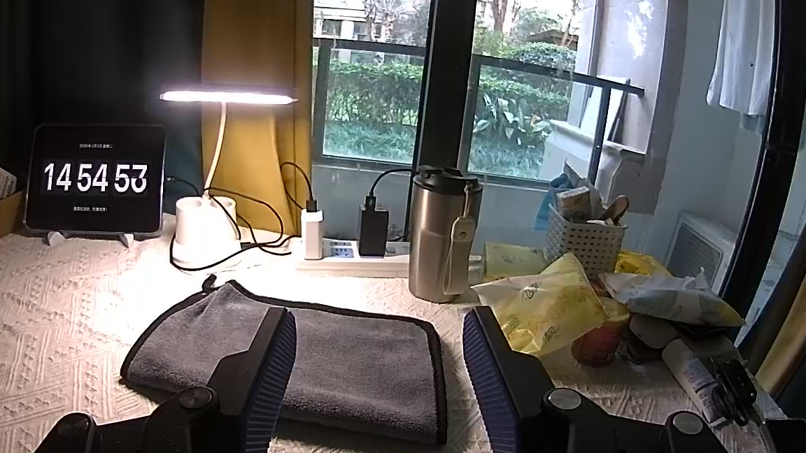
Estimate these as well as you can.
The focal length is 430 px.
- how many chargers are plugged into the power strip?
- Two chargers
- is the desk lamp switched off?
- No, the lamp is lit.
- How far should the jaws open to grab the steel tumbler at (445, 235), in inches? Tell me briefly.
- Approximately 3 inches.
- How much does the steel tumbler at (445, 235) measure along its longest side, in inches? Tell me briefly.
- Maybe 7 inches.
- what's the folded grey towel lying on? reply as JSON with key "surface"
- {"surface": "table covered with a textured off-white cloth"}
